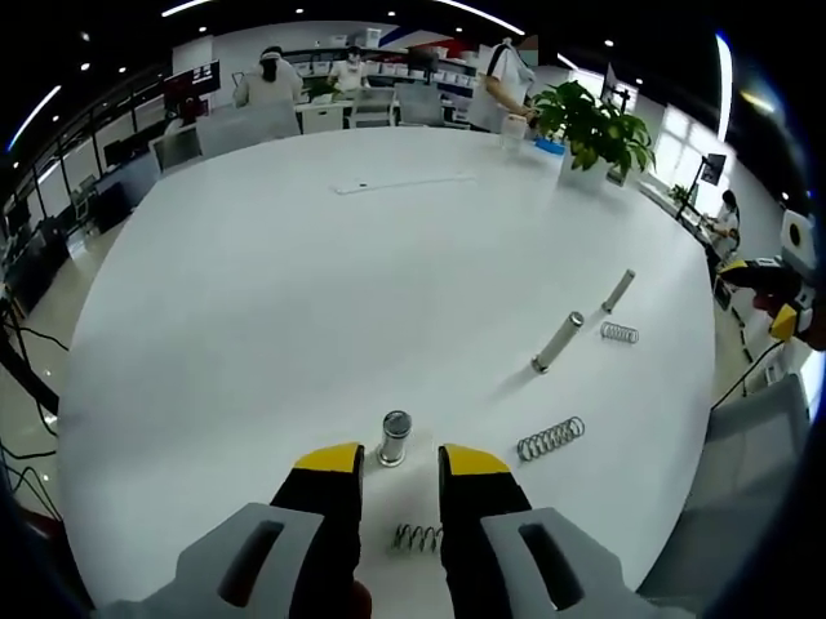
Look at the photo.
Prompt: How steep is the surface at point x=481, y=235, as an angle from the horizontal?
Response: 0°

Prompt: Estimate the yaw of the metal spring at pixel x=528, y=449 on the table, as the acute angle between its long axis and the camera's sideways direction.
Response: 15°

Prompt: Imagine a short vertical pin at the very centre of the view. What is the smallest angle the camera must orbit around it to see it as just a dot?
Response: 44°

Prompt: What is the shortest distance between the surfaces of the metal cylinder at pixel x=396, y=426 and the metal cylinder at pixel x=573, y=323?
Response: 0.119 m

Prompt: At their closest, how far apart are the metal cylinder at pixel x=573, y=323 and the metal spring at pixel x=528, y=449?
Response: 0.044 m

